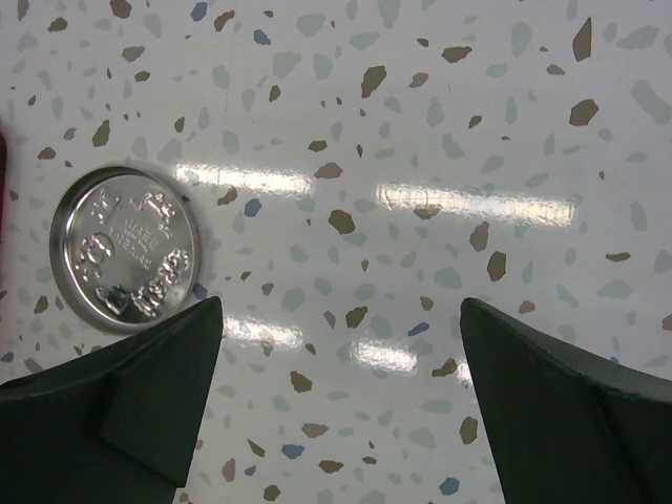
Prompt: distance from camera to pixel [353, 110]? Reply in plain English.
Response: 11.6 inches from the camera.

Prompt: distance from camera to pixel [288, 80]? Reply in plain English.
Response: 12.0 inches from the camera.

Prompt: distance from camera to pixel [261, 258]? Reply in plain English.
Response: 12.5 inches from the camera.

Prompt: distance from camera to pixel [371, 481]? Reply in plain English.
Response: 12.3 inches from the camera.

